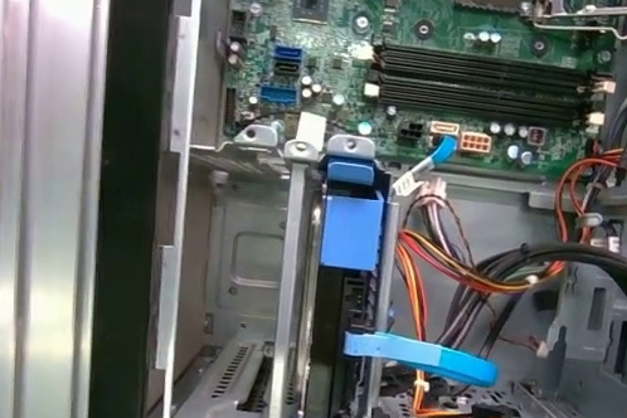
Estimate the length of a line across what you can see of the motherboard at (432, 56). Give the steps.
Physical size ≈ 23.7 cm
Endpoints: (228, 37), (607, 73)
Size in the image = √((607 - 228)² + (73 - 37)²) = 381 px
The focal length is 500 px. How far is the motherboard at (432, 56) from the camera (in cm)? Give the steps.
Depth = focal length · physical size / size in the image = 500 · 23.7 / 381 = 31.1 cm
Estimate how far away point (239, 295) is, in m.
0.342
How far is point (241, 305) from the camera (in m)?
0.343
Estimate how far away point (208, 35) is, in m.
0.263
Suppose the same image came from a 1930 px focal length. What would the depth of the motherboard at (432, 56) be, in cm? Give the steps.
Depth = focal length · physical size / size in the image = 1930 · 23.7 / 381 = 120.1 cm
